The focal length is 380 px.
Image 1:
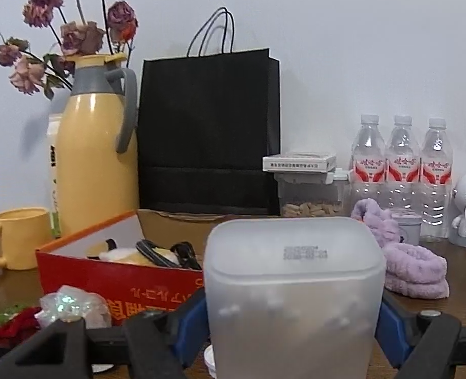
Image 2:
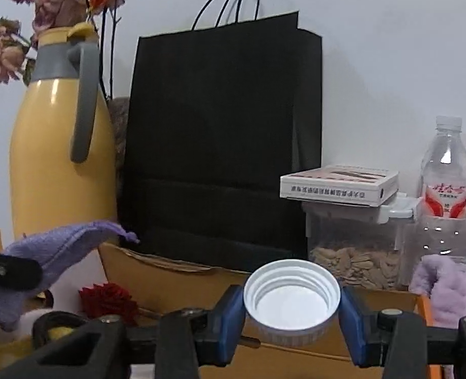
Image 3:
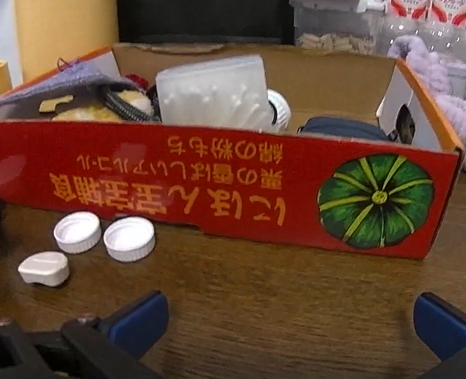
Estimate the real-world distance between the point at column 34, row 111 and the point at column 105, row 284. 19.5 centimeters
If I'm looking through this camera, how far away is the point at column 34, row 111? 29.9 centimeters
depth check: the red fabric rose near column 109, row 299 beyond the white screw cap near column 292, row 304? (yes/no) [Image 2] Yes
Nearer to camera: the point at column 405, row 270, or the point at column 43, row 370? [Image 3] The point at column 43, row 370
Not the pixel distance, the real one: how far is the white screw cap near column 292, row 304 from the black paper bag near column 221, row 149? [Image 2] 32.4 centimeters
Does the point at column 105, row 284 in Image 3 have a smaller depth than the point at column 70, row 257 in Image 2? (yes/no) Yes
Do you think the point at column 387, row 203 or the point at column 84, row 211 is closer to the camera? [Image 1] The point at column 84, row 211
